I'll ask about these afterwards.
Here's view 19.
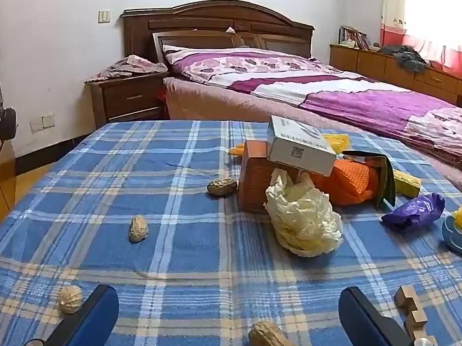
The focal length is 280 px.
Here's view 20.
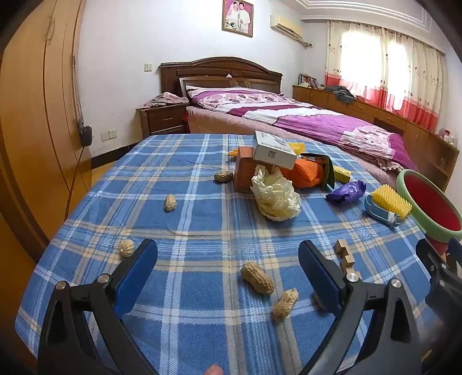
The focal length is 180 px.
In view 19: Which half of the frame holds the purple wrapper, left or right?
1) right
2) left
1)
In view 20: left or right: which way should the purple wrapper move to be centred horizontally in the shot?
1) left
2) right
1)
